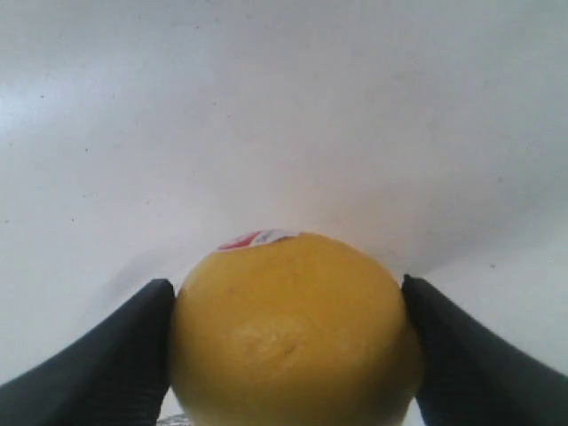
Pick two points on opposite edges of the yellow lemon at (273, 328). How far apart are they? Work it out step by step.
Actual span: about 5.5 cm
Opposite edges: (171, 328), (412, 328)
Apparent span = 412 - 171 = 241 px
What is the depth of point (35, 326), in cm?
27.8
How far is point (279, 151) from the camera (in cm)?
14.5
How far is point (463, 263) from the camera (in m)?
0.135
